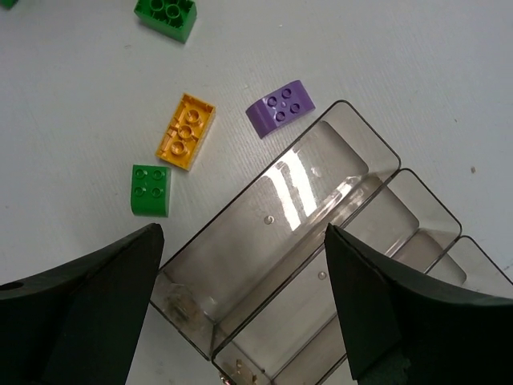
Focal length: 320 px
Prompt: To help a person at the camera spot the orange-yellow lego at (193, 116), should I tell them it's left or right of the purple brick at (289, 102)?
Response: left

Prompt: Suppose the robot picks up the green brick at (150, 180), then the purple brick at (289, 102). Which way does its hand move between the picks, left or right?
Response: right

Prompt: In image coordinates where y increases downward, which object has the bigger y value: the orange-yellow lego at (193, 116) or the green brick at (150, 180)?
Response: the green brick

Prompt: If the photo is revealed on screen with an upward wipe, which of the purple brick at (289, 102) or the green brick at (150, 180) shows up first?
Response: the green brick

